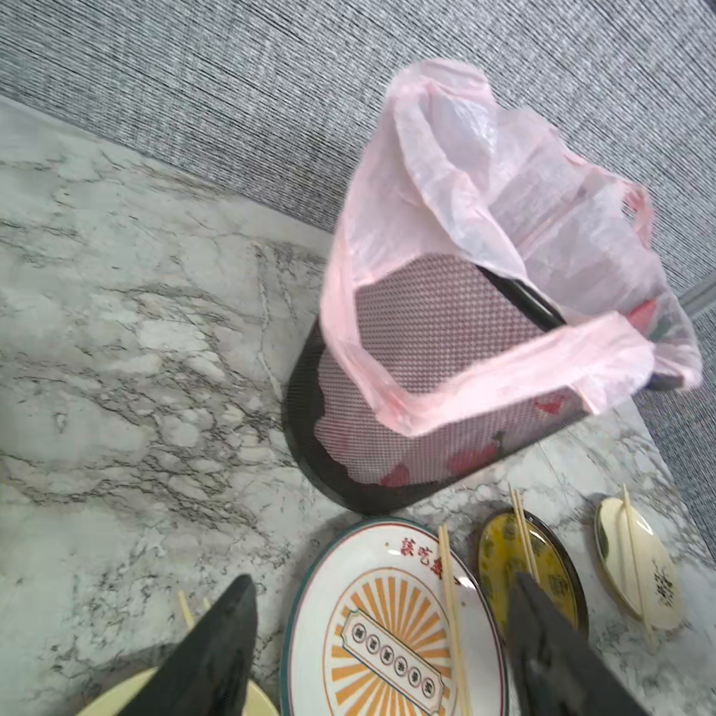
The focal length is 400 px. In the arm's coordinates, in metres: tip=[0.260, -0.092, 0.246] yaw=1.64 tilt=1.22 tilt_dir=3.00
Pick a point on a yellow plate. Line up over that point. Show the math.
Yellow plate: at (500, 548)
Spot straight below the gripper: (191, 672)
Error right in the image ≈ 0.281 m
Error up in the image ≈ 0.111 m
Image right, in the arm's axes = (cos(yaw), sin(yaw)) = (cos(1.64), sin(1.64)) = (-0.069, 0.998)
Image up, in the arm's axes = (-sin(yaw), cos(yaw)) = (-0.998, -0.069)
Move = error right · image right + error up · image up = 0.281 · (-0.069, 0.998) + 0.111 · (-0.998, -0.069) = (-0.130, 0.273) m
Target = tip + move = (0.260, -0.092) + (-0.130, 0.273) = (0.130, 0.181) m
Distance to move = √((-0.130)² + 0.273²) = 0.302 m
Already lined up (within 0.02 m)? 0.302 ≥ 0.02, so no
